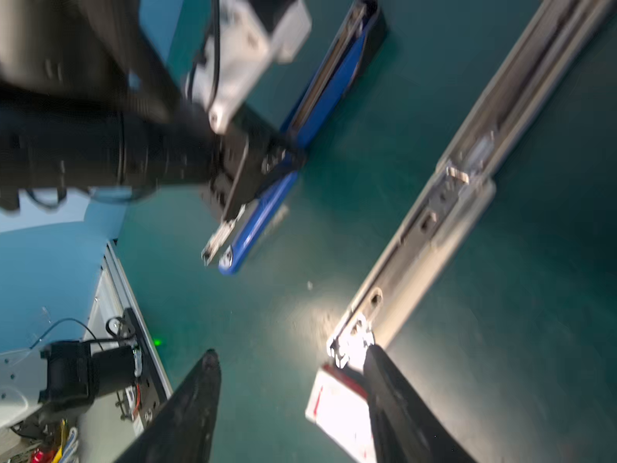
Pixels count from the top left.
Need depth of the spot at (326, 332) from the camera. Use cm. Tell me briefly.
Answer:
About 22.9 centimetres from the camera.
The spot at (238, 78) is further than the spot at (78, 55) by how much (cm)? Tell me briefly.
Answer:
Estimated 5.6 centimetres.
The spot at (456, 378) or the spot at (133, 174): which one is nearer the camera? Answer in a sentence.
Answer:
The spot at (133, 174) sits closer.
